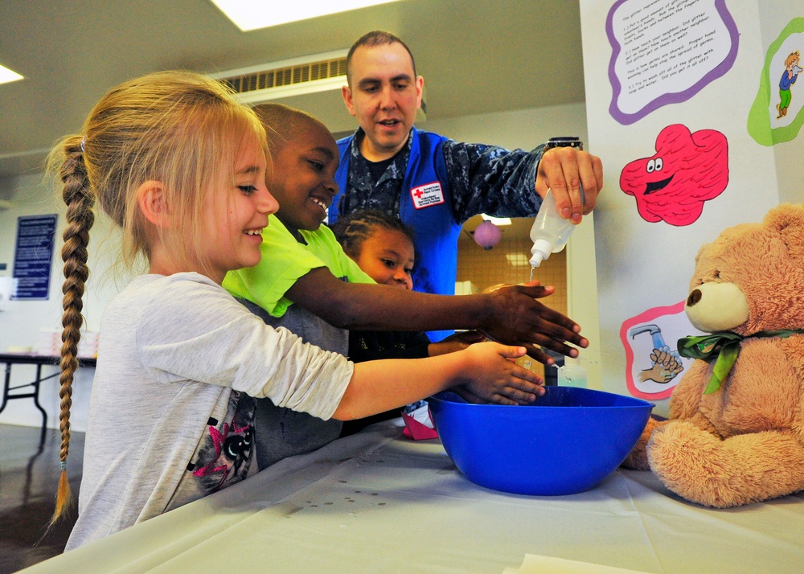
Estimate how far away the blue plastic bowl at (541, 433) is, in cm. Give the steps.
Edges: (428, 406), (653, 406)
Actual span ≈ 24.5 cm
Span in the image = 653 − 428 = 225 px
Focal length ≈ 500 px
Depth = focal length × actual span ÷ span in the image = 500 × 24.5 ÷ 225 = 54.4 cm
